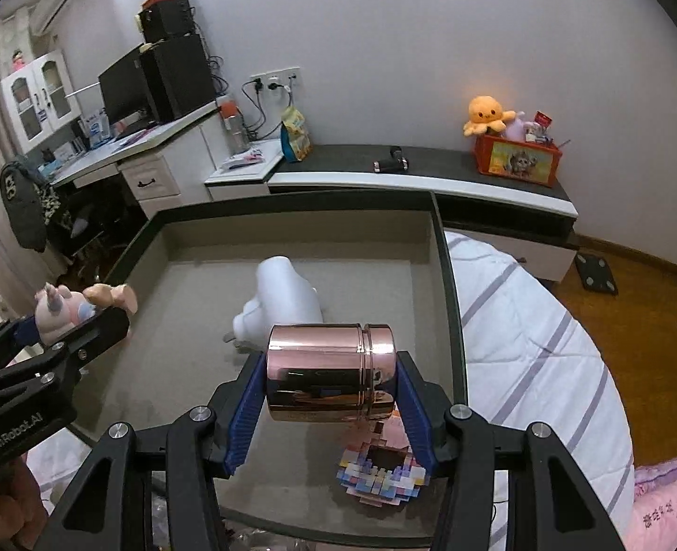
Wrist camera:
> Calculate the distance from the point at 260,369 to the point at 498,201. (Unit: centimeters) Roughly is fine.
Roughly 97 cm.
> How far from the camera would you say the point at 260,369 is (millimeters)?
About 102 mm from the camera.
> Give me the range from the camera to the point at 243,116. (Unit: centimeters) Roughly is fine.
Its depth is about 121 cm.
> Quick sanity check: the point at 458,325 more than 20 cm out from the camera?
No
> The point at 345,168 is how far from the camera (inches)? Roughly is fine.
Around 41 in.
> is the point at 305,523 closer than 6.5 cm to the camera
No
